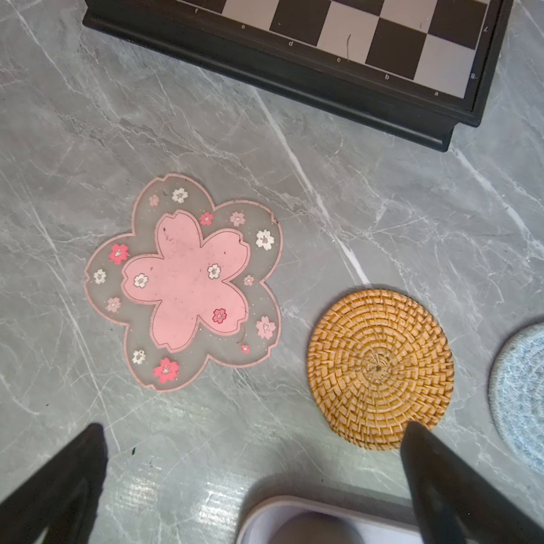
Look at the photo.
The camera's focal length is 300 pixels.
Tell me the end-effector-frame translation to the chequered board seen at (347, 28). Answer: 2.6 in right, 5.2 in up, 8.0 in forward
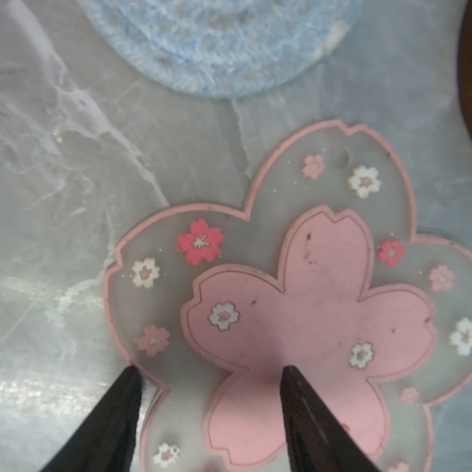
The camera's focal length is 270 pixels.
Tell me the end-effector-frame translation to the pale-blue coaster seen at (218, 45). Answer: 0.0 in right, 3.9 in up, 1.5 in forward
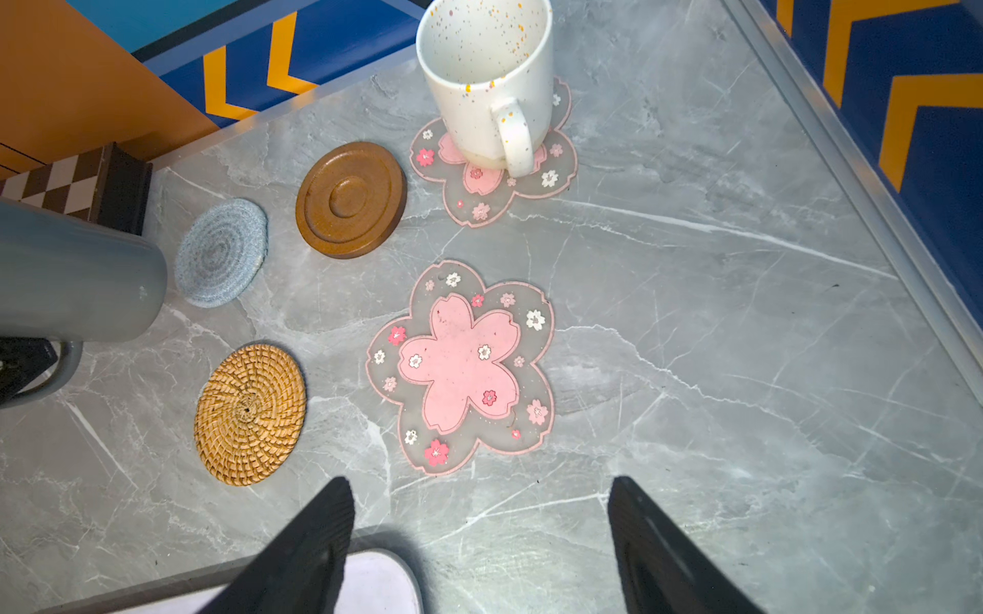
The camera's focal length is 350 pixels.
Tell me the end-effector-frame translation to the tall grey cup seen at (73, 276). Answer: 10.1 in left, 0.1 in up, 5.3 in forward
